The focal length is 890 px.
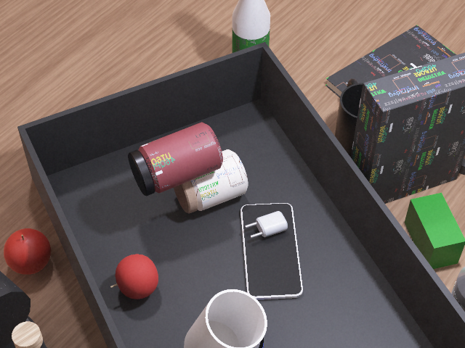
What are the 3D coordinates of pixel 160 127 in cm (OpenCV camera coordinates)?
(-11.3, -7.3, 141.0)

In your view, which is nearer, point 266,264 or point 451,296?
point 451,296

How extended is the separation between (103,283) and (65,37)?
517 mm

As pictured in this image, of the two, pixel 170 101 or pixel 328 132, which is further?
pixel 170 101

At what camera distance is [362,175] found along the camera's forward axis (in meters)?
1.224

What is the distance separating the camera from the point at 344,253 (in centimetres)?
128.4

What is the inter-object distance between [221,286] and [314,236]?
0.524 feet

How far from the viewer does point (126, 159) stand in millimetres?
1390

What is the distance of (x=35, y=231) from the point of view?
124.6 cm

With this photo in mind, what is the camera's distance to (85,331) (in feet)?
3.966

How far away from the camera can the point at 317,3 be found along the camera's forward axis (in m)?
1.622

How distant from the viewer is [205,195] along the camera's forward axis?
128.2 cm

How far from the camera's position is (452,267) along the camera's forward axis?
4.179 ft

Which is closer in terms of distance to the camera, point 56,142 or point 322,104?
point 56,142

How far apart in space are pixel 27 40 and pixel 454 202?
777 mm

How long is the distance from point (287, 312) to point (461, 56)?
426 mm

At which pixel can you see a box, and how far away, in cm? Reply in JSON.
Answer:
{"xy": [412, 128], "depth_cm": 121.6}

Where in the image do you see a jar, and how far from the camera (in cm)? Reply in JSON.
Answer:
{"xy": [214, 185], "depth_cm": 128.5}

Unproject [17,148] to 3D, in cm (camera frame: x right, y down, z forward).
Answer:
(-34.0, -4.0, 140.7)
